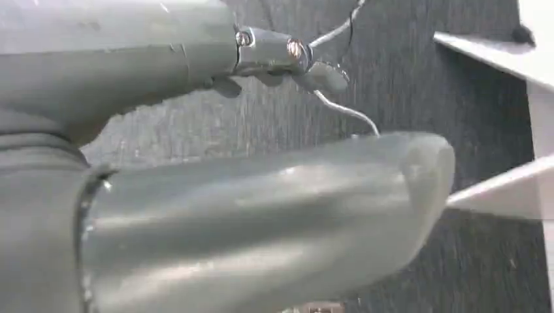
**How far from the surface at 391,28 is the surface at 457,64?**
Around 22.3 cm.

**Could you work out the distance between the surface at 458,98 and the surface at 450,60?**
It comes to 12.6 cm.

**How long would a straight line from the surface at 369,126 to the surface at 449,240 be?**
About 34.2 cm.

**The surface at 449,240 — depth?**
Roughly 67.9 cm.

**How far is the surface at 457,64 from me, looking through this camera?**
83.9 cm.

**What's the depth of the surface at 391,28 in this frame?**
I'd estimate 87.3 cm.

